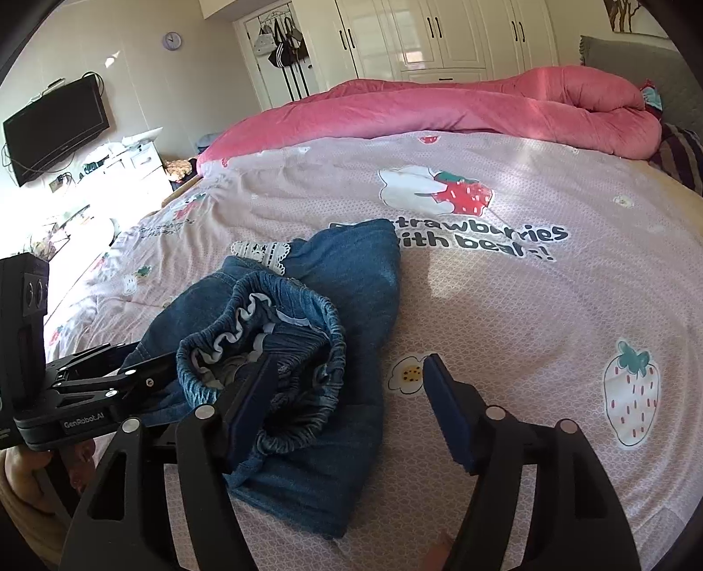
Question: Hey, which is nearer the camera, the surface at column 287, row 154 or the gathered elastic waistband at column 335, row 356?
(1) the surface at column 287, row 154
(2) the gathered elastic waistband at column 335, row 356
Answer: (2)

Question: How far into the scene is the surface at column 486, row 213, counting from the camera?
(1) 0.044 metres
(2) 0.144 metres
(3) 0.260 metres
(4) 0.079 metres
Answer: (3)

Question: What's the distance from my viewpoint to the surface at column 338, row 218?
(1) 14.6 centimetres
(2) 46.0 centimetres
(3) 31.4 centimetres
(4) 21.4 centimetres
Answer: (3)

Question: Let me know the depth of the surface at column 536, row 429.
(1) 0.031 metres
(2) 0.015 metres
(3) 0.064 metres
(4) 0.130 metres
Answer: (3)

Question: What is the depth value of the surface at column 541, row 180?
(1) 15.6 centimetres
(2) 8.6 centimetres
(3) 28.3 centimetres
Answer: (3)

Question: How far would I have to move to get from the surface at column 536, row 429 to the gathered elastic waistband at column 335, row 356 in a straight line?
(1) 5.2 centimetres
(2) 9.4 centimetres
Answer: (2)

